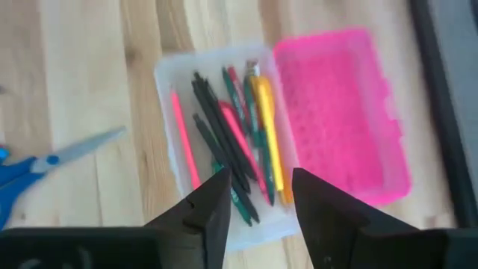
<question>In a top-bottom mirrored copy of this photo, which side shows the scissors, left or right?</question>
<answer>left</answer>
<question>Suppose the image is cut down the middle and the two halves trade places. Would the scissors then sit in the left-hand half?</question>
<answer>no</answer>
